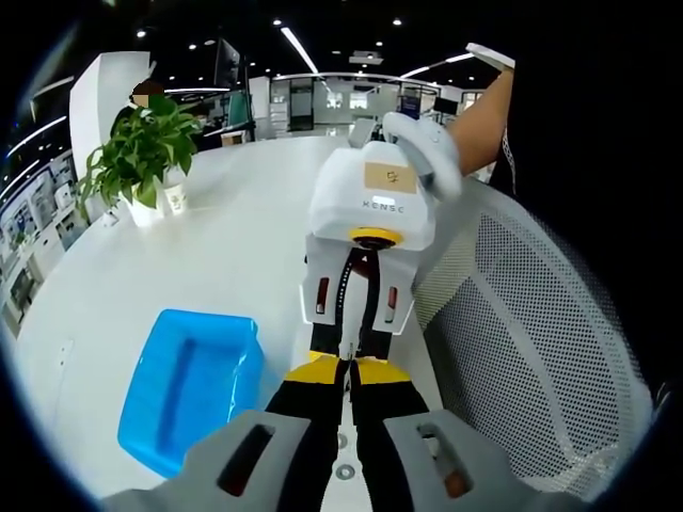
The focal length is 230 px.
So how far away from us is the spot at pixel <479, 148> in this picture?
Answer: 20.7 cm
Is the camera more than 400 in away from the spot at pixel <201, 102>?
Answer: no
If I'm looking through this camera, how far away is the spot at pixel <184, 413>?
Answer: 13.8 cm
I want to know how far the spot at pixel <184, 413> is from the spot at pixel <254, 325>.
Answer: 13.0 cm
